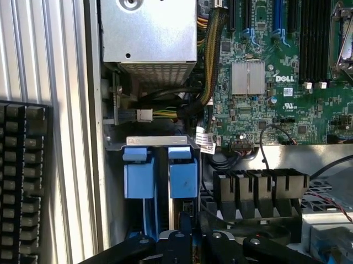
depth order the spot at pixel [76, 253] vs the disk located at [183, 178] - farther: spot at pixel [76, 253]
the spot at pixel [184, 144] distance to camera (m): 0.158
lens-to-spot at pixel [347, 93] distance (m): 0.298
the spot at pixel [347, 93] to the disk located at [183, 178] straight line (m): 0.285
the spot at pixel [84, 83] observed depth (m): 0.303
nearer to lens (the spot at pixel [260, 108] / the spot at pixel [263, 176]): spot at pixel [263, 176]
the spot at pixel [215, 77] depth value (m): 0.213
